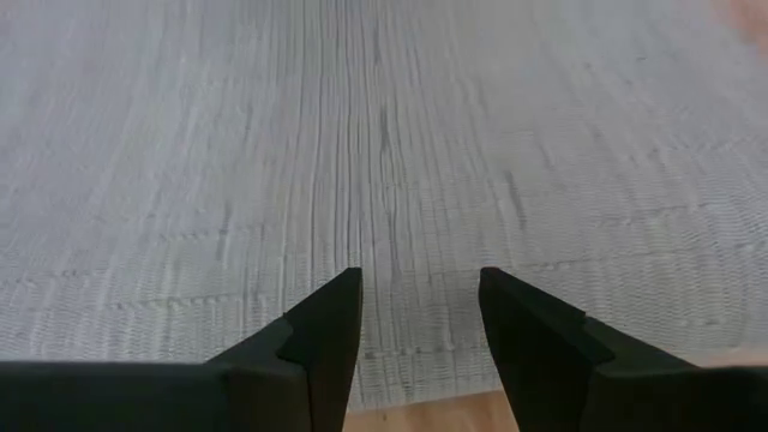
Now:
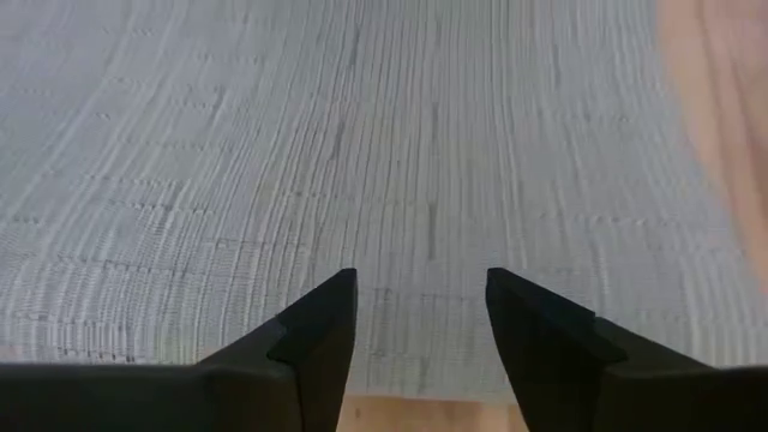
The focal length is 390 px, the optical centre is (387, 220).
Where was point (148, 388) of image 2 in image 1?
on the gripper
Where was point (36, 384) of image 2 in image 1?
on the gripper
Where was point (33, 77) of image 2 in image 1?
out of view
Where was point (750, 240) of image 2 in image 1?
out of view
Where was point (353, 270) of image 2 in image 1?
on the gripper
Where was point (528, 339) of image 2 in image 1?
on the gripper
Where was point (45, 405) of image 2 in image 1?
on the gripper
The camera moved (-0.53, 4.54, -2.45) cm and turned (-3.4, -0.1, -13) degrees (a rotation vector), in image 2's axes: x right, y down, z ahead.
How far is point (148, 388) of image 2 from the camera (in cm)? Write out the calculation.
Match in image 1: it moves with the camera, so can't triangulate
Depth ≈ 3.4 cm
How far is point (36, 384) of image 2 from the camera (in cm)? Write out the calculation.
Match in image 1: it moves with the camera, so can't triangulate
Depth ≈ 3.4 cm
